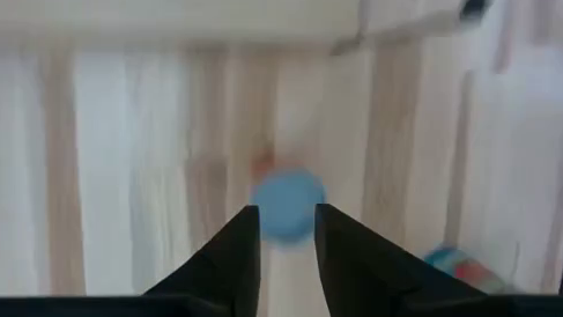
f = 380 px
depth of the spot at pixel (200, 201): 34.6 centimeters.
the spot at pixel (126, 37) distance from viewpoint: 30.7 centimeters.
distance camera to the spot at pixel (84, 104): 31.1 centimeters.
the spot at pixel (334, 301) to the spot at pixel (131, 205) dist: 29.0 centimeters.
the spot at pixel (259, 132) distance from lens: 34.2 centimeters.
camera distance the spot at pixel (131, 205) minus the spot at pixel (334, 301): 24.7 centimeters.
the spot at pixel (19, 311) depth (from camera): 3.3 centimeters.
